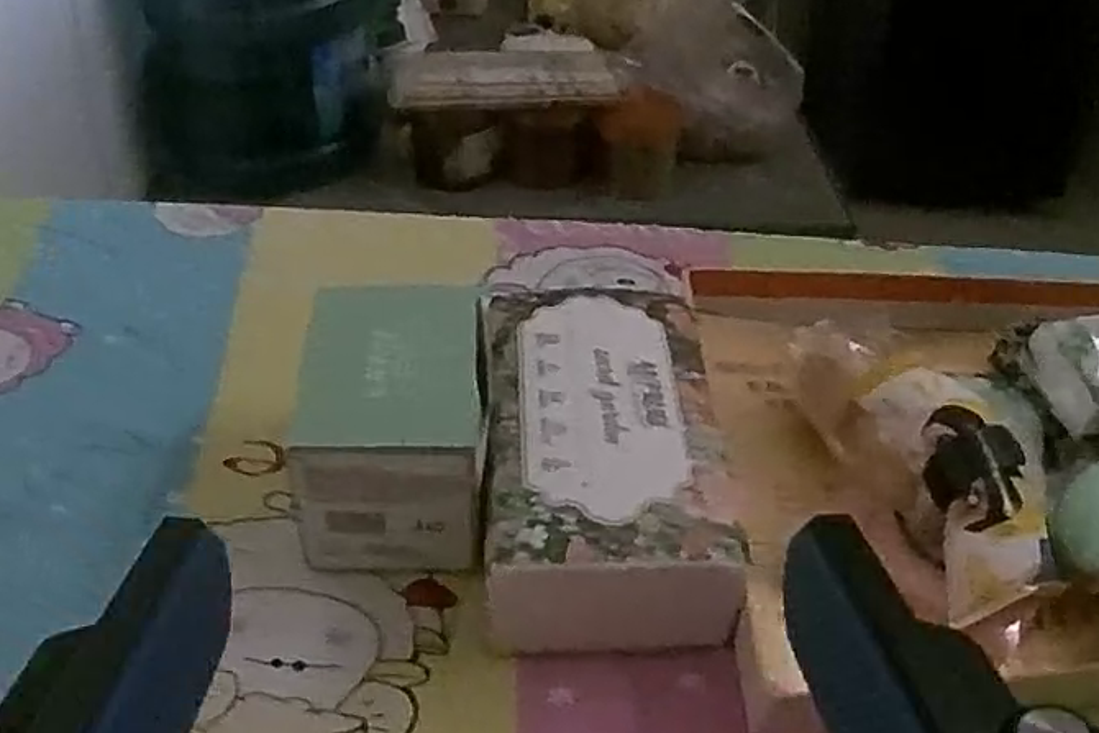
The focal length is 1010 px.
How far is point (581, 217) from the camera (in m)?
1.07
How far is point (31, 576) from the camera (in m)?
0.34
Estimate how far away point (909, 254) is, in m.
0.54
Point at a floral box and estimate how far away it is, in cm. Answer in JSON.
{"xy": [617, 546], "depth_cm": 30.3}
